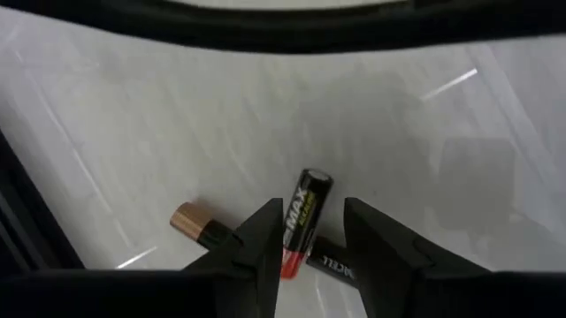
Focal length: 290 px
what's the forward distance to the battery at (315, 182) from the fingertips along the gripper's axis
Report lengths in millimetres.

6 millimetres

